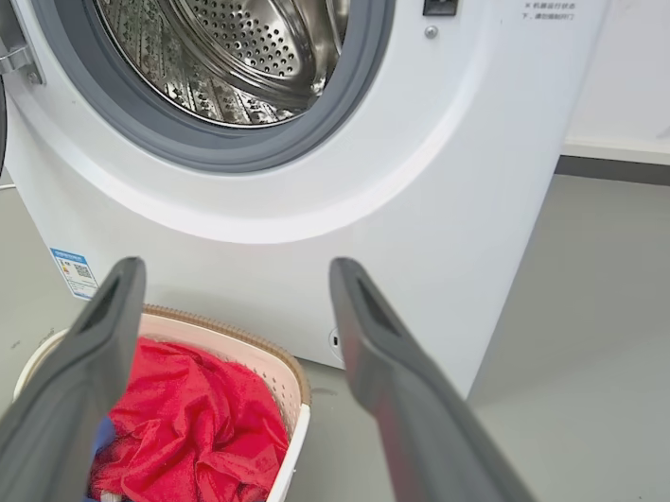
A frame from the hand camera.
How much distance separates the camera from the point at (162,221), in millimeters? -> 529 mm
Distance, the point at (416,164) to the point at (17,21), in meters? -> 0.419 m
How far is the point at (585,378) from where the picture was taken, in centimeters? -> 69.0 cm
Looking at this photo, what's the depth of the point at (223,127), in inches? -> 19.6 in
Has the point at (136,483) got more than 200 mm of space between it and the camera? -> Yes
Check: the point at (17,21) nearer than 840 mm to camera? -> Yes
